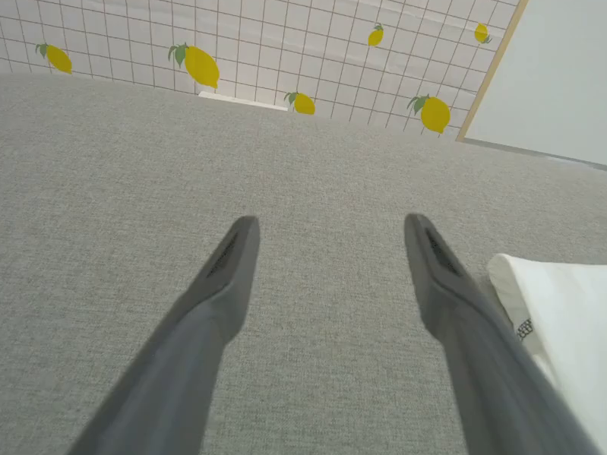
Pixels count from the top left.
Okay, point [352, 248] versus point [481, 361]: which one's closer to the camera?
Answer:
Point [481, 361]
For my depth test, please say which of point [105, 320] and point [238, 99] is the farther object.
Answer:
Point [238, 99]
What is the Euclidean distance between point [105, 320] and point [238, 99]?
Answer:
Roughly 809 millimetres
Please report the distance between the lens and point [181, 258].
Answer:
Roughly 239 millimetres
How far do you reckon point [44, 238] is from point [352, 248]?
Answer:
Roughly 199 millimetres
What's the straight distance from point [181, 258] over to point [99, 231]?
Answer:
Roughly 58 millimetres
How far is point [99, 231] from me, looking through this camera?
Answer:
Roughly 246 millimetres
Quick one: depth of point [44, 238]?
Answer:
Roughly 236 millimetres
